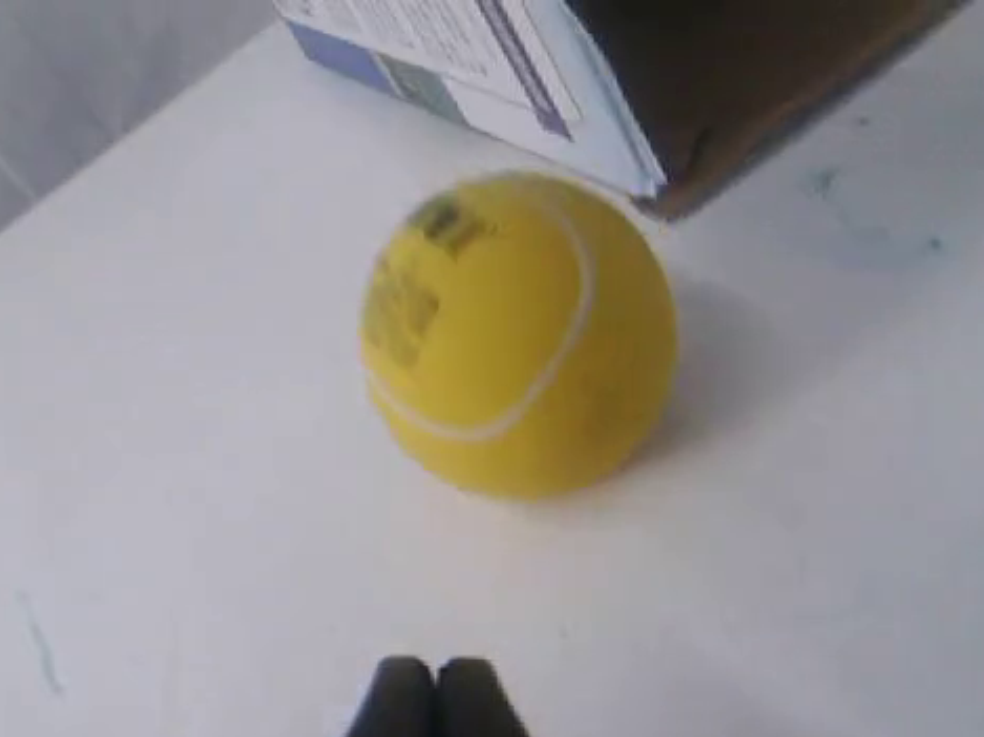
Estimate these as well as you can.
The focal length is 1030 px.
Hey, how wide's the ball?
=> Roughly 5.7 cm.
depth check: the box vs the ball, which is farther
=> The box.
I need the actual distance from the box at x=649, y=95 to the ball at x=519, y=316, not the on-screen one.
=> Roughly 8.8 cm.
